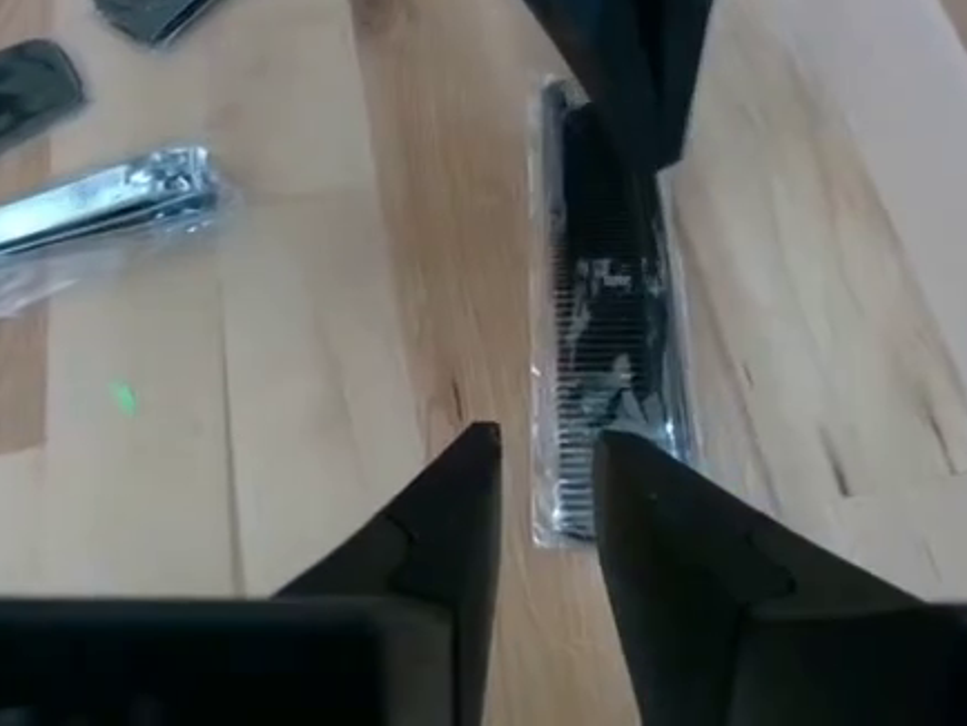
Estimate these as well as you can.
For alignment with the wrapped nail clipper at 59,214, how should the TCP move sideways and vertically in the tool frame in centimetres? Left: 11.8 centimetres, up: 1.8 centimetres.
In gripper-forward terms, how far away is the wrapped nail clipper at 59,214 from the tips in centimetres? Around 8.6 centimetres.
